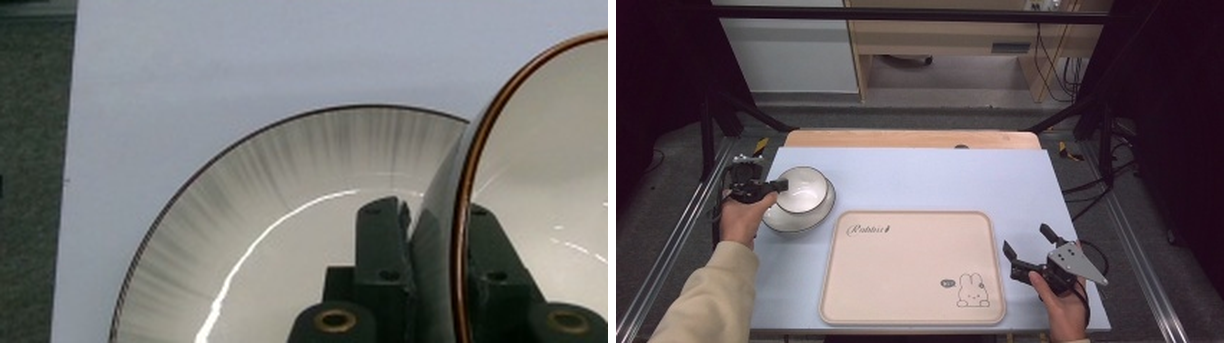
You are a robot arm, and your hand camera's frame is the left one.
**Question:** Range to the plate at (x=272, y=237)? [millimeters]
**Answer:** 202 mm

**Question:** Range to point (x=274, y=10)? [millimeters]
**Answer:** 277 mm

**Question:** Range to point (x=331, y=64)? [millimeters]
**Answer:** 259 mm

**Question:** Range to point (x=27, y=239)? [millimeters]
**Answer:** 904 mm

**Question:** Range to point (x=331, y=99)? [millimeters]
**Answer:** 247 mm

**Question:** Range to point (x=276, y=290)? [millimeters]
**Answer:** 193 mm

